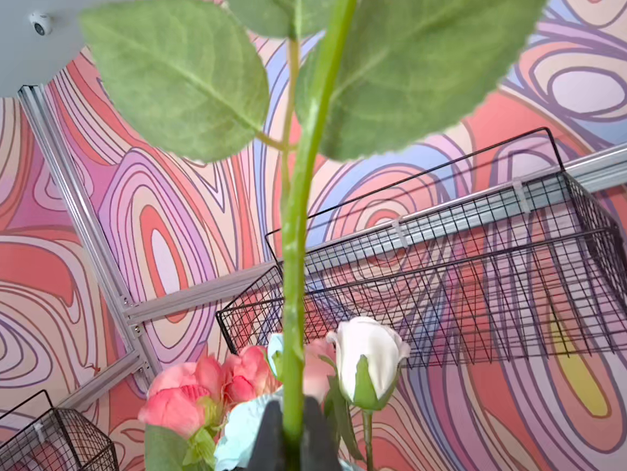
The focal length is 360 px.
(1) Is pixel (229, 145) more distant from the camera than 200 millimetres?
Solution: No.
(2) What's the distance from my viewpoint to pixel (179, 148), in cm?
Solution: 7.2
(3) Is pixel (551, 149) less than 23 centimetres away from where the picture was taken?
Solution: No.
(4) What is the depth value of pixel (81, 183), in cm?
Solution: 74.3
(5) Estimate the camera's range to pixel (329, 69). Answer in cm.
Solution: 6.5
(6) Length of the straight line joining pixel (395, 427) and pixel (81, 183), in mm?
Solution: 750
